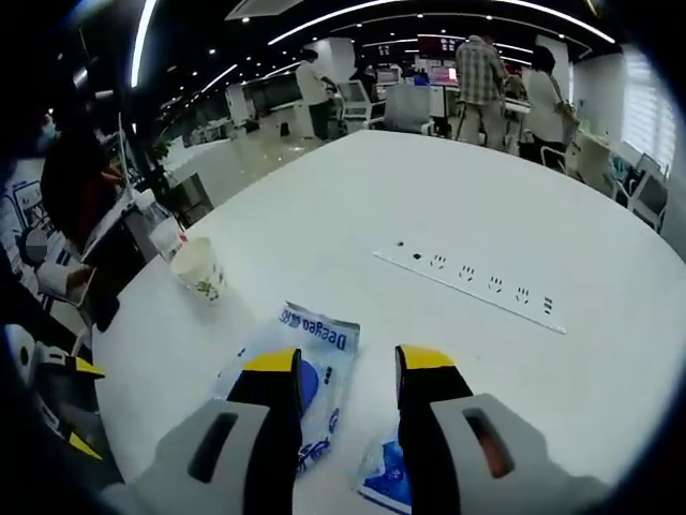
Can you tell how far the point at (436,291) is from the camera? Measure in mm. Roughly is fine. Answer: 253 millimetres
Where along the depth axis is the point at (181,253), counting from the camera? Measure in mm. Roughly is fine. Answer: 256 millimetres
How far away does the point at (377,383) sit from the point where this was shot? Measure in mm. Roughly is fine. Answer: 187 millimetres
For this image, determine the depth of the point at (163,304). Measure in mm. Roughly is fine. Answer: 298 millimetres
Is it more than 300 millimetres from the camera to the point at (391,147)? Reply YES or NO. Answer: YES
